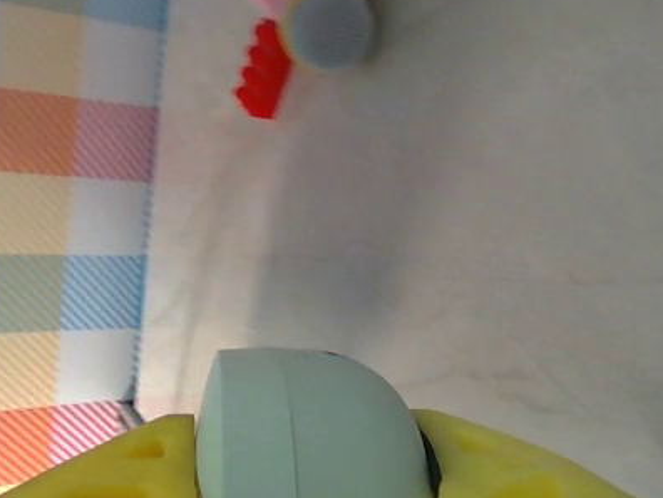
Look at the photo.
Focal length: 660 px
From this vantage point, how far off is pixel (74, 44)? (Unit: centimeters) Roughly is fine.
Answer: 69 cm.
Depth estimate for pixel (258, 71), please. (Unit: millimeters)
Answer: 448 mm.
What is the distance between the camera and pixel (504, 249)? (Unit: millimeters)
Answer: 293 mm.
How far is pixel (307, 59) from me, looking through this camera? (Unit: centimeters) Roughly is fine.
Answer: 36 cm.
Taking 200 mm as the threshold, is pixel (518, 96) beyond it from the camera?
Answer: Yes.
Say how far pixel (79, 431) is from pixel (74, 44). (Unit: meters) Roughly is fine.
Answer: 0.44 m.
